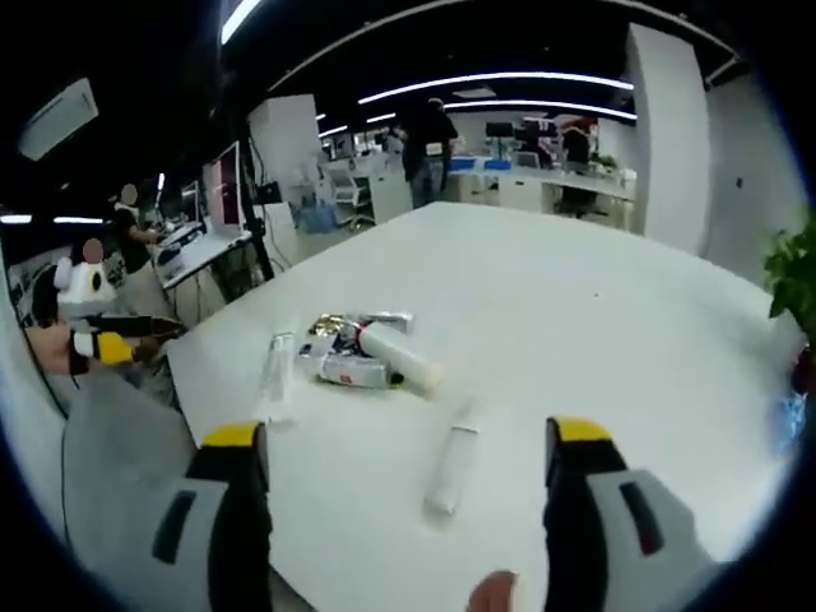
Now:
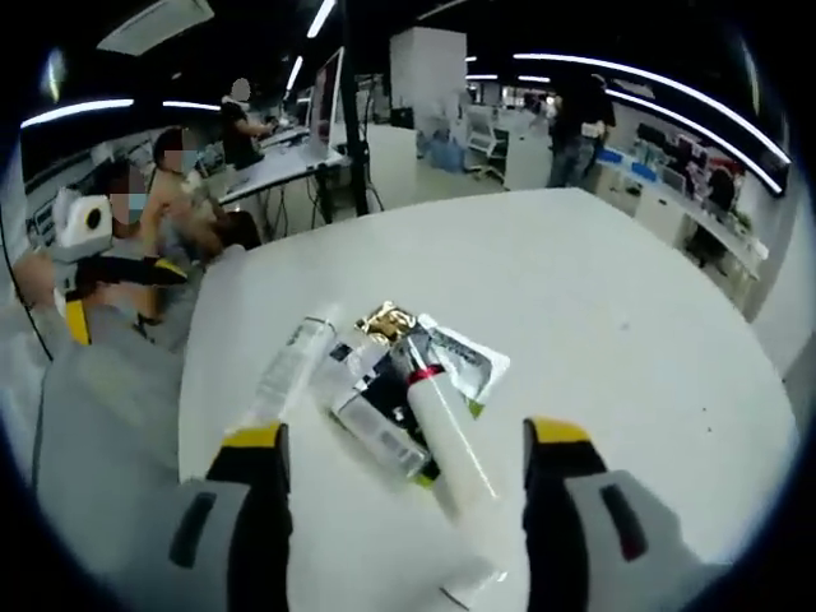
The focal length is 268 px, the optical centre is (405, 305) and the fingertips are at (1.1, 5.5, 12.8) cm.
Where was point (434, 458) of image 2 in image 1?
[392, 366]
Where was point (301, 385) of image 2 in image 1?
[291, 369]
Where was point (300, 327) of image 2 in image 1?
[272, 341]
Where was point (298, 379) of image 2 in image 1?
[287, 365]
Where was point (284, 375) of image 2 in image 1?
[277, 366]
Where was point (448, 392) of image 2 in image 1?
[383, 328]
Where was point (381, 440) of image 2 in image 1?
[357, 364]
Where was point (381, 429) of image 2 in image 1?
[354, 361]
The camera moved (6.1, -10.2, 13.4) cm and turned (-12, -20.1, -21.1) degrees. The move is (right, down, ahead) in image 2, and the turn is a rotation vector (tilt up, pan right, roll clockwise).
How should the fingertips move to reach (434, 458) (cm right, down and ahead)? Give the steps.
Match in image 1: (392, 366)
Lens distortion: too large to triangulate
Estimated depth ≈ 18.5 cm
Right of the camera ≈ 2.2 cm
Down from the camera ≈ 12.0 cm
From the fingertips = (right, down, depth) − fingertips = (2.2, 12.0, 18.5) − (1.1, 5.5, 12.8) = (1.1, 6.5, 5.7) cm
Between the fingers? no
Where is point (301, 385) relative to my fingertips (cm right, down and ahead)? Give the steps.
Match in image 1: (291, 369)
Lens distortion: small
Without the rotation = (291, 369) rotated by (12, 20.1, 21.1) degrees = (387, 285)
Parallax in y = 285 − 385 = -100 px
Pixels from centre = 285 − 305 = -20 px
Depth = (focal length × move down − pixels from centre × move ahead) ÷ parallax = (268 × (-10.2) − (-20) × 13.4) ÷ (-100) = (-2733.6 − (-268)) ÷ (-100) = -2465.6 ÷ (-100) = 24.7 cm
Right of the camera ≈ -10.4 cm
Down from the camera ≈ 8.1 cm
From the fingertips = (right, down, depth) − fingertips = (-10.4, 8.1, 24.7) − (1.1, 5.5, 12.8) = (-11.5, 2.6, 11.9) cm
Between the fingers? no
